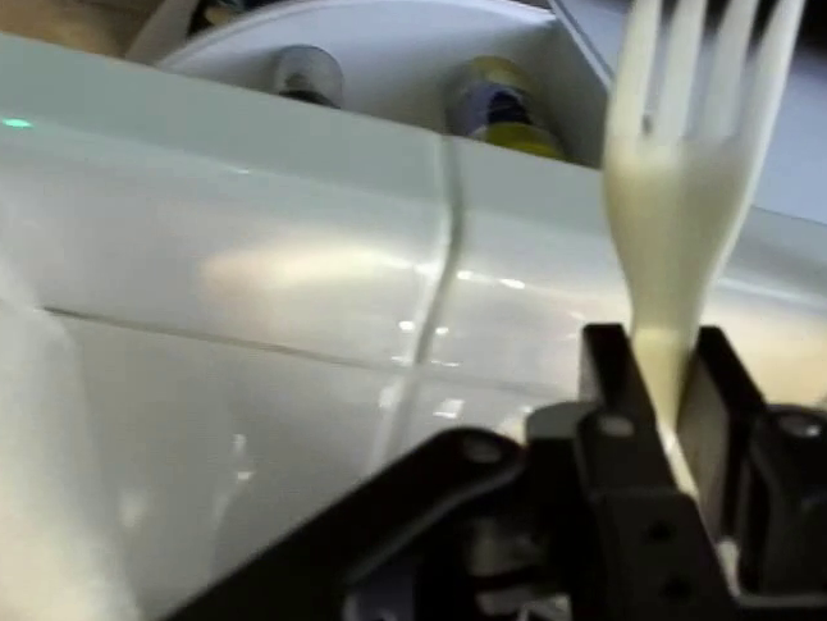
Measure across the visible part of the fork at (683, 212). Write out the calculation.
Actual size ≈ 2.5 cm
Edges: (604, 194), (741, 226)
Size in the image = √((741 - 604)² + (226 - 194)²) = 141 px
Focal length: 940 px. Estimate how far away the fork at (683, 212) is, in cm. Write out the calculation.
Depth = focal length × actual size / size in the image = 940 × 2.5 / 141 = 16.7 cm
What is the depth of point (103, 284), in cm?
25.4
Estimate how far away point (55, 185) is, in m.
0.23
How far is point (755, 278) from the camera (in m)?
0.29
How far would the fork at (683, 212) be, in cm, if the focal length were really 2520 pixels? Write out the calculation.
Depth = focal length × actual size / size in the image = 2520 × 2.5 / 141 = 44.7 cm
